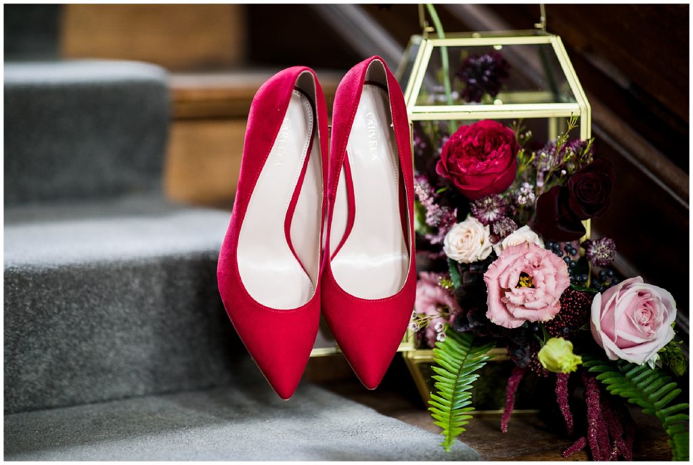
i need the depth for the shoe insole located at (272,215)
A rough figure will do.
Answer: 69 cm
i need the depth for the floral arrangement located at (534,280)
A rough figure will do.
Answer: 63 cm
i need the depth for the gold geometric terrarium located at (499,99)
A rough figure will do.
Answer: 75 cm
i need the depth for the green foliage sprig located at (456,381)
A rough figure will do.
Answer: 63 cm
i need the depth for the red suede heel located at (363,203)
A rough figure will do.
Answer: 70 cm
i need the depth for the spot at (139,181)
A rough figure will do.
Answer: 91 cm
